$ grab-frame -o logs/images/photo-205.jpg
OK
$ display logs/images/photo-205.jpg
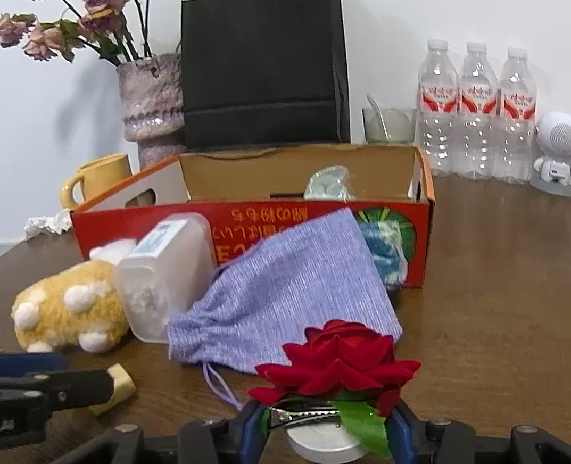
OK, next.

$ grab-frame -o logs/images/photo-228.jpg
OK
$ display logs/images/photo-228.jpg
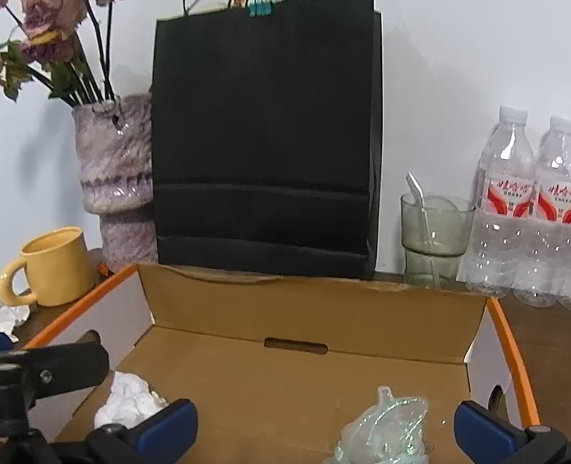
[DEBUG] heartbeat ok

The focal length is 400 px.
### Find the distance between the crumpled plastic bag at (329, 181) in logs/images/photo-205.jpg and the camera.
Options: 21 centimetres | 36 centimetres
36 centimetres

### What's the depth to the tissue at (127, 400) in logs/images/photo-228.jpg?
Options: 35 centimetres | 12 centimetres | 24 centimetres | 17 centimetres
24 centimetres

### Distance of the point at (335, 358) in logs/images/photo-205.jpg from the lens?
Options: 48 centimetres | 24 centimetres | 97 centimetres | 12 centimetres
12 centimetres

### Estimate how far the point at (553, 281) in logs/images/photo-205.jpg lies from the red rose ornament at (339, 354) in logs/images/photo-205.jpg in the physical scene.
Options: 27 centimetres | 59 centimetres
27 centimetres

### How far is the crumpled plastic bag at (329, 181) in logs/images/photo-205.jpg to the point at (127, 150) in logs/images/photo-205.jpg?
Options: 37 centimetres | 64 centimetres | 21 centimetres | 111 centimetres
64 centimetres

